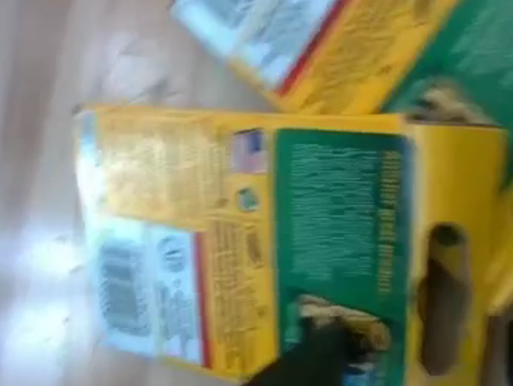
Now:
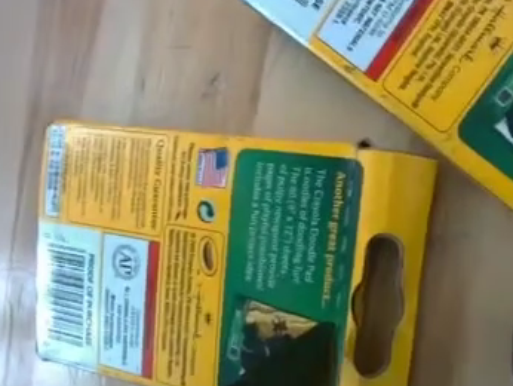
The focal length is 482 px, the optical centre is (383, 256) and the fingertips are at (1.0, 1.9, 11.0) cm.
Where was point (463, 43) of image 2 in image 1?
[357, 68]
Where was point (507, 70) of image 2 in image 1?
[395, 95]
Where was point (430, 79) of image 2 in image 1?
[329, 99]
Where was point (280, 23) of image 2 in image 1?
[206, 41]
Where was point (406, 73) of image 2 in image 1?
[308, 93]
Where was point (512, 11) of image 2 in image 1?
[399, 40]
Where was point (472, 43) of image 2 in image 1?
[365, 69]
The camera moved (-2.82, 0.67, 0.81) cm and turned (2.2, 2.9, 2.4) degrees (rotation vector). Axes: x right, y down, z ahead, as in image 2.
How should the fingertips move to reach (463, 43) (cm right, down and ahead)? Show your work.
Same point in image 1: (357, 68)
Lens distortion: small
Corrected for the turn = (357, 68) rotated by (-2.2, -2.9, -2.4) degrees = (326, 90)
Parallax in x = 326 - 463 = -137 px
Pixels from centre = 326 - 383 = -57 px
Depth = (focal length * move right - pixels from centre * move ahead) / parallax = (482 * (-2.82) - (-57) * 0.81) / (-137) = (-1359.24 - (-46.17)) / (-137) = -1313.07 / (-137) = 9.6 cm
Right of the camera = (x - centre x) * depth / focal length = (463 - 383) * 9.6 / 482 = 1.6 cm
Down from the camera = (y - centre y) * depth / focal length = (43 - 256) * 9.6 / 482 = -4.2 cm
Offset = (right, down, depth) - fingertips = (1.6, -4.2, 9.6) - (1.0, 1.9, 11.0) = (0.6, -6.1, -1.4) cm
Would closing now pinch that exact spot? no
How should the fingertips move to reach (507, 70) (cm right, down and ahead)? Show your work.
Same point in image 1: (395, 95)
Lens distortion: small
Corrected for the turn = (395, 95) rotated by (-2.2, -2.9, -2.4) degrees = (364, 115)
Parallax in x = 364 - 507 = -143 px
Pixels from centre = 364 - 383 = -19 px
Depth = (focal length * move right - pixels from centre * move ahead) / parallax = (482 * (-2.82) - (-19) * 0.81) / (-143) = (-1359.24 - (-15.39)) / (-143) = -1343.85 / (-143) = 9.4 cm
Right of the camera = (x - centre x) * depth / focal length = (507 - 383) * 9.4 / 482 = 2.4 cm
Down from the camera = (y - centre y) * depth / focal length = (70 - 256) * 9.4 / 482 = -3.6 cm
Offset = (right, down, depth) - fingertips = (2.4, -3.6, 9.4) - (1.0, 1.9, 11.0) = (1.4, -5.5, -1.6) cm
Would closing now pinch that exact spot? no
